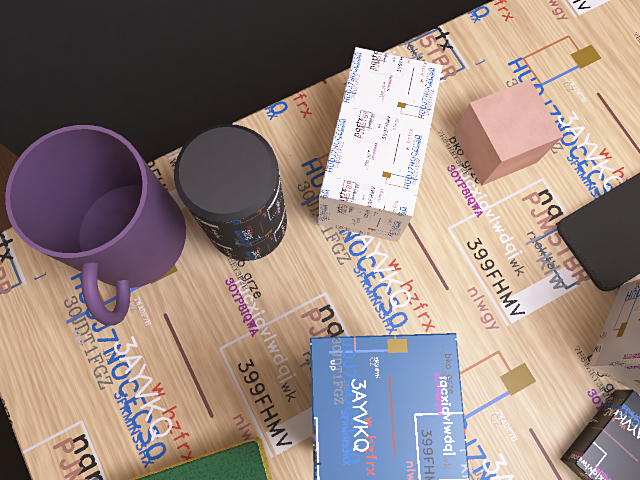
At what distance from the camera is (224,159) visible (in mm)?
351

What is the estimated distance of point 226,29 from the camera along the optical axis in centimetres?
77.7

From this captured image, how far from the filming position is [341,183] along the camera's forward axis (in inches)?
15.62

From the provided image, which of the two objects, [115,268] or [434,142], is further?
[434,142]

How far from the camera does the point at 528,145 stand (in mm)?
429

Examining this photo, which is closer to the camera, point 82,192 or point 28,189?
point 28,189

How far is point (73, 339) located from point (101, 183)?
4.97 inches

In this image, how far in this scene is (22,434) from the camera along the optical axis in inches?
16.69

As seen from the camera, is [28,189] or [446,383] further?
[28,189]

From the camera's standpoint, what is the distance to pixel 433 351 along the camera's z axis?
258 mm

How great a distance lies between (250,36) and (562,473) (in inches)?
26.83

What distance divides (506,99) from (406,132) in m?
0.095

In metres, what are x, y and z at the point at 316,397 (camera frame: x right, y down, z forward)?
(-0.002, 0.071, 0.253)

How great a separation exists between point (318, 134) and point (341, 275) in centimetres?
12.7

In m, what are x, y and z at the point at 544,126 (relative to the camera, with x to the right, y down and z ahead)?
(0.174, -0.088, 0.433)

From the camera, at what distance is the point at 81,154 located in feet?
1.310

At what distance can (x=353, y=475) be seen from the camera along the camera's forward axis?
9.63 inches

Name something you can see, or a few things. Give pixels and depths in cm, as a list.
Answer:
- block [506, 132]: 43.1 cm
- box [387, 408]: 25.2 cm
